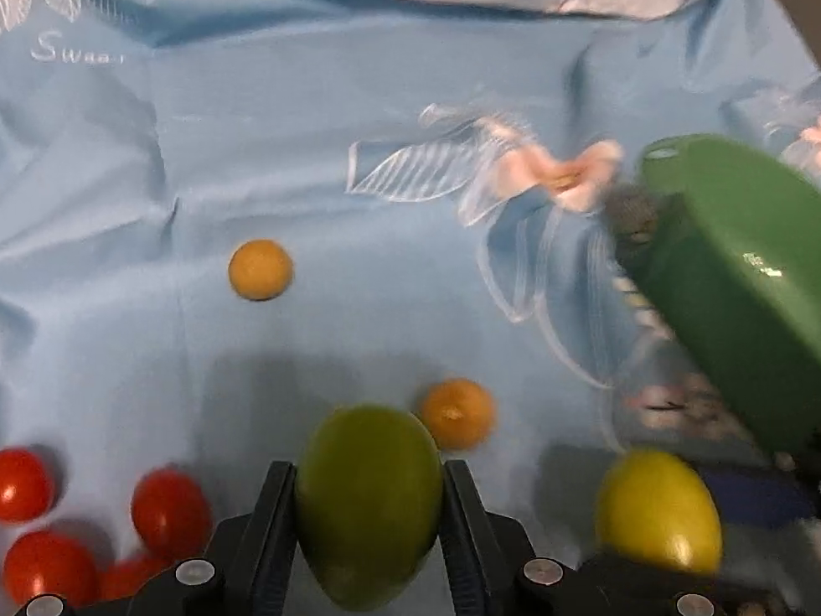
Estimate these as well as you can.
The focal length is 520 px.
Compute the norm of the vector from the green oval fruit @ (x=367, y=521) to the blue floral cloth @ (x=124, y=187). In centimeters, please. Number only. 19.0
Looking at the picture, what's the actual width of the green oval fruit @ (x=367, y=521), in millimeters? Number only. 30
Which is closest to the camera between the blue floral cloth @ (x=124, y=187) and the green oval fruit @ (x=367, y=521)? green oval fruit
